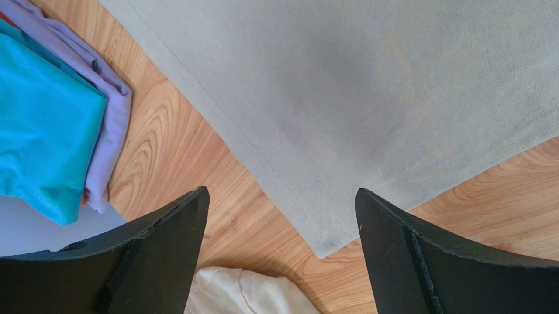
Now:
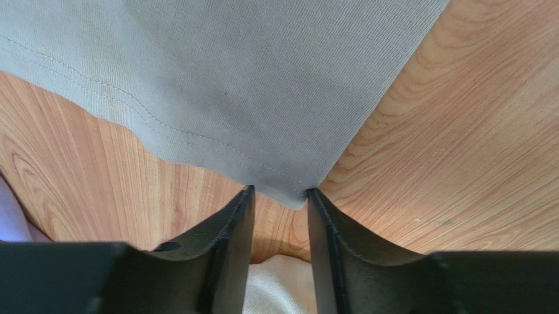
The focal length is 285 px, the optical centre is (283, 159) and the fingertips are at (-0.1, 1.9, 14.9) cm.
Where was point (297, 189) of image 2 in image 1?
[322, 240]
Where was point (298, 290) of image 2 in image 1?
[292, 304]
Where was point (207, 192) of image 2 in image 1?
[264, 220]
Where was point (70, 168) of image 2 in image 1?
[180, 165]
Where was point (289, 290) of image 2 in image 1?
[287, 301]
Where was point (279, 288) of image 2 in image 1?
[281, 297]
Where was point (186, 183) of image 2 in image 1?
[254, 209]
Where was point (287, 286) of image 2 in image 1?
[286, 298]
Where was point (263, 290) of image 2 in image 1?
[271, 295]
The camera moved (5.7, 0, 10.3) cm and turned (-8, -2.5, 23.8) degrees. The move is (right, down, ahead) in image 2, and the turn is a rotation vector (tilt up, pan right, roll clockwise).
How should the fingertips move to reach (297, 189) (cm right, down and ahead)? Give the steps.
Same point in image 1: (322, 240)
Lens distortion: small
With the camera's turn undone = (322, 240) rotated by (8, 2.5, -23.8) degrees = (354, 175)
Parallax in x = 354 − 297 = 57 px
Pixels from centre = 354 − 283 = 71 px
Depth = (focal length × move right − pixels from centre × move ahead) ÷ parallax = (285 × 5.7 − 71 × 10.3) ÷ 57 = (1624.5 − 731.3) ÷ 57 = 893.2 ÷ 57 = 15.7 cm
Right of the camera = (x − centre x) × depth ÷ focal length = (297 − 283) × 15.7 ÷ 285 = 0.8 cm
Down from the camera = (y − centre y) × depth ÷ focal length = (189 − 159) × 15.7 ÷ 285 = 1.7 cm
From the fingertips = (right, down, depth) − fingertips = (0.8, 1.7, 15.7) − (-0.1, 1.9, 14.9) = (0.9, -0.2, 0.8) cm
Would the fingertips close on that exact spot? maybe
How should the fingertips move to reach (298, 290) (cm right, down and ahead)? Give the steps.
Same point in image 1: (292, 304)
Lens distortion: small
With the camera's turn undone = (292, 304) rotated by (8, 2.5, -23.8) degrees = (350, 241)
Parallax in x = 350 − 298 = 52 px
Pixels from centre = 350 − 283 = 67 px
Depth = (focal length × move right − pixels from centre × move ahead) ÷ parallax = (285 × 5.7 − 67 × 10.3) ÷ 52 = (1624.5 − 690.1) ÷ 52 = 934.4 ÷ 52 = 18.0 cm
Right of the camera = (x − centre x) × depth ÷ focal length = (298 − 283) × 18.0 ÷ 285 = 0.9 cm
Down from the camera = (y − centre y) × depth ÷ focal length = (290 − 159) × 18.0 ÷ 285 = 8.3 cm
From the fingertips = (right, down, depth) − fingertips = (0.9, 8.3, 18.0) − (-0.1, 1.9, 14.9) = (1.0, 6.4, 3.1) cm
Would the fingertips close on that exact spot? no
